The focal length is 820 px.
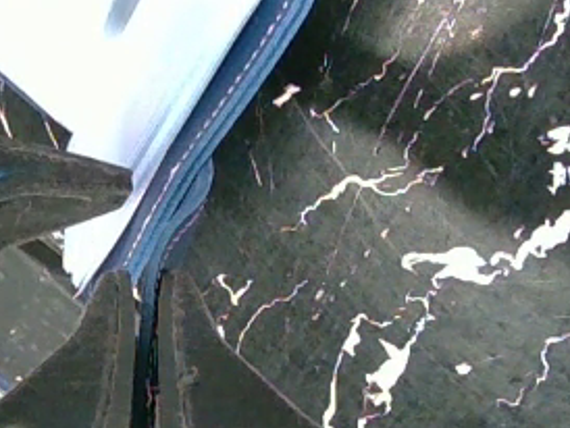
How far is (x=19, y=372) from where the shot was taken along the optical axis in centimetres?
31.3

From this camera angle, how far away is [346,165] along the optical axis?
0.728 feet

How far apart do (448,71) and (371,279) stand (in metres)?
0.061

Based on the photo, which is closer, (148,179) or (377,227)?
(148,179)

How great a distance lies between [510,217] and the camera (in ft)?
0.684

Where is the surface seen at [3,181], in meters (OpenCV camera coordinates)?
(-0.046, -0.005, 0.129)

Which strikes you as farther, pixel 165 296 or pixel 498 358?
pixel 498 358

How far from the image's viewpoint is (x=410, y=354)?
0.233 meters

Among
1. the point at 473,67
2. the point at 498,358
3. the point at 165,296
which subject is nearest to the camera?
the point at 165,296

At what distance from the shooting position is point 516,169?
20.4 centimetres

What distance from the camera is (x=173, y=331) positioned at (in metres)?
0.112

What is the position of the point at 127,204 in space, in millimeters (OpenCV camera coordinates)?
(-34, -2, 176)

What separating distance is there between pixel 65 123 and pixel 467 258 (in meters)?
0.125

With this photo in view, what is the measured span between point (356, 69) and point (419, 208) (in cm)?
3.9

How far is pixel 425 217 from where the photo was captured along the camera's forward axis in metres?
0.218

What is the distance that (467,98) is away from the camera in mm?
203

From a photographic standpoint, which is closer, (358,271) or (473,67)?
(473,67)

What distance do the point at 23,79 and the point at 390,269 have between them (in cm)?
12.7

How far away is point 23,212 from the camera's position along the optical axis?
152mm

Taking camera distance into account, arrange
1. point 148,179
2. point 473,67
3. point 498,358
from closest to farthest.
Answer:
1. point 148,179
2. point 473,67
3. point 498,358

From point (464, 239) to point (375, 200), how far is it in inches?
0.97

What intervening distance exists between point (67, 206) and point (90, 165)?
10 millimetres

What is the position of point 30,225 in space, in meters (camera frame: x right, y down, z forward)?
(-0.051, 0.002, 0.159)
